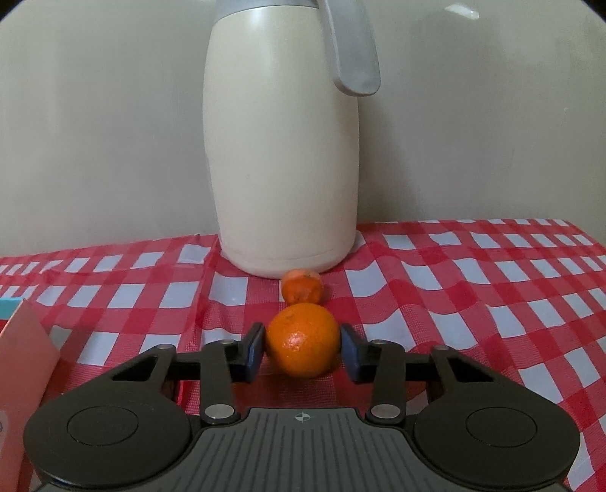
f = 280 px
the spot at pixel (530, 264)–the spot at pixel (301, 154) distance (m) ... 0.26
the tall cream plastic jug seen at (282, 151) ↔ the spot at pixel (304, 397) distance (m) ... 0.15
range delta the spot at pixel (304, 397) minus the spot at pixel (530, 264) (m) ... -0.09
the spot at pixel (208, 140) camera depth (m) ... 0.20
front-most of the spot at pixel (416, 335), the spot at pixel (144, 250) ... spot at pixel (416, 335)
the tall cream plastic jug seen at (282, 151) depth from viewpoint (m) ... 0.18
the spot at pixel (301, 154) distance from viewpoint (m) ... 0.18
